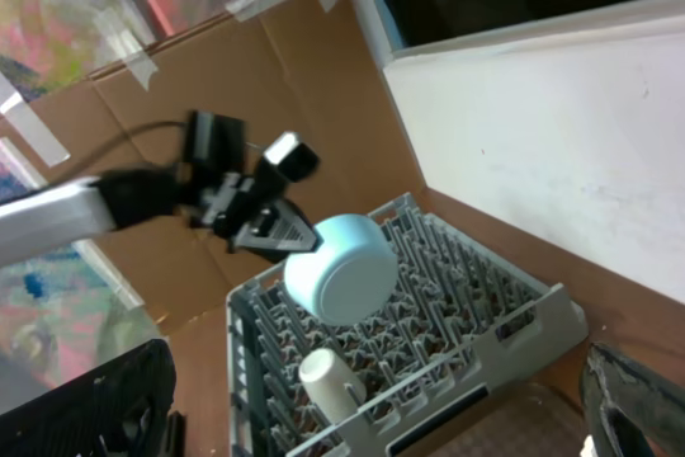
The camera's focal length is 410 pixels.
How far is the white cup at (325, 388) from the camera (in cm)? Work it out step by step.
Real size ≈ 6.6 cm
Edge pixels: (312, 401), (349, 367)
Apparent size = √((349 − 312)² + (401 − 367)²) = 50 px
Distance from the camera = focal length × real size ÷ apparent size = 410 × 6.6 ÷ 50 = 54.1 cm
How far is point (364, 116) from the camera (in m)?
1.057
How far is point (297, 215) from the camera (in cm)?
40.5
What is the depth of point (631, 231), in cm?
56.6
